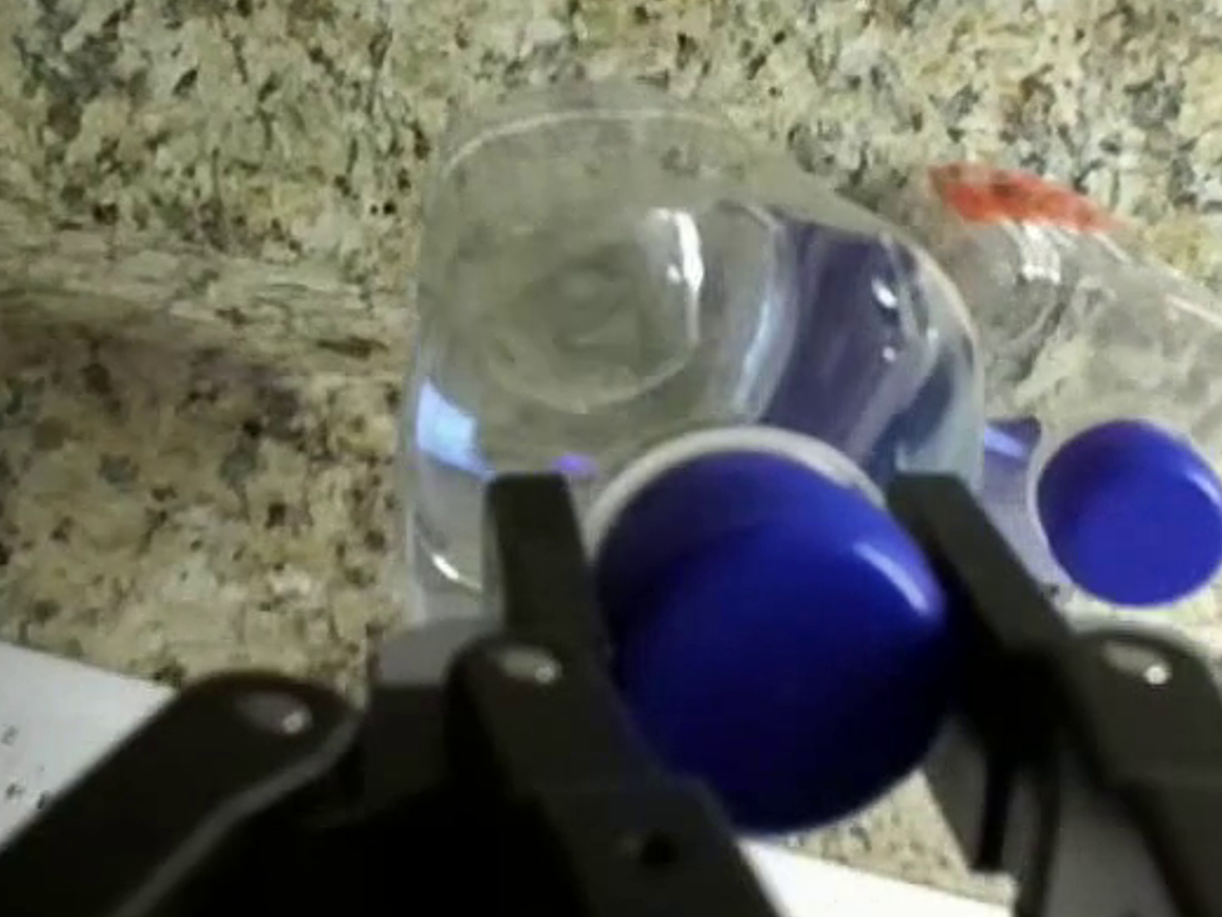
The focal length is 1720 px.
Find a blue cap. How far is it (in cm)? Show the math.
Position in the image: (1136, 511)
Edge pixels: (1081, 429), (1186, 596)
Size in the image = √((1186 − 1081)² + (596 − 429)²) = 197 px
Physical size ≈ 3.4 cm
Depth = focal length × physical size / size in the image = 1720 × 3.4 / 197 = 29.7 cm
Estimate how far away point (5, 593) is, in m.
0.403
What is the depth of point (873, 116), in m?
0.453
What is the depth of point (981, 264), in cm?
36.5
